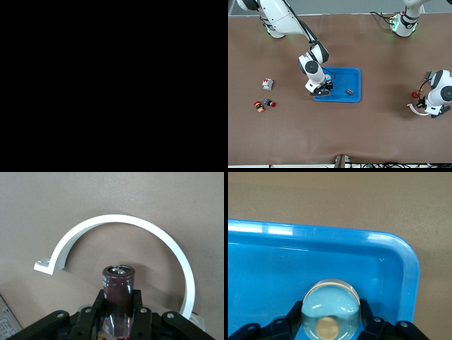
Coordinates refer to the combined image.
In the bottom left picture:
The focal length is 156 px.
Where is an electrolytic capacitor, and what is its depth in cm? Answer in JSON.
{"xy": [118, 298], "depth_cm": 13.3}
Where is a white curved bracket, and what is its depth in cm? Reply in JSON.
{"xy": [120, 218], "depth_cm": 15.3}
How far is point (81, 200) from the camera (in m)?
0.18
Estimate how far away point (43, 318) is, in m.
0.11
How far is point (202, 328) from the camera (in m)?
0.16
